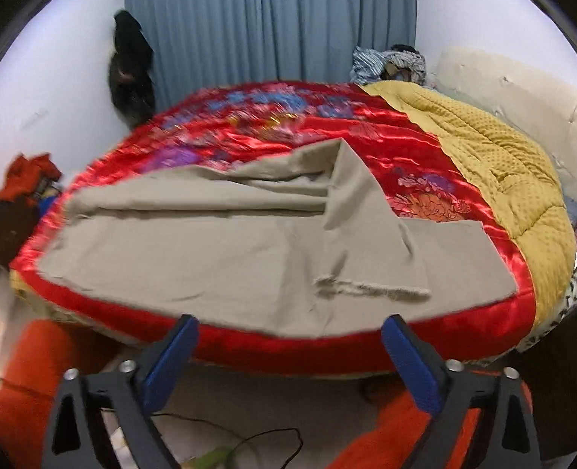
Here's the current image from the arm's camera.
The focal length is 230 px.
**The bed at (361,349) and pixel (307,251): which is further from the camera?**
pixel (307,251)

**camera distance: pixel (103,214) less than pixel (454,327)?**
no

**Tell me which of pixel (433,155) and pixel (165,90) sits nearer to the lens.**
pixel (433,155)

